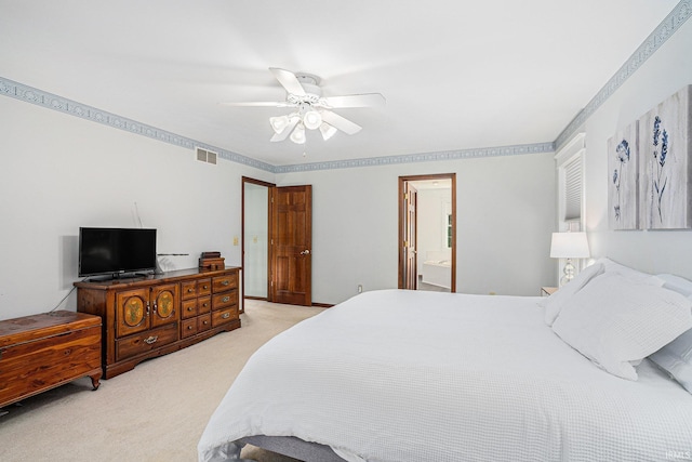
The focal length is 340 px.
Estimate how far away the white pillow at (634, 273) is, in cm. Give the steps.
Edges: (595, 261), (662, 286)
Real span ≈ 39.9 cm
Span in the image = sqrt((662 - 595)^2 + (286 - 261)^2) = 72 px
Depth = focal length * real span / span in the image = 340 * 39.9 / 72 = 188.4 cm
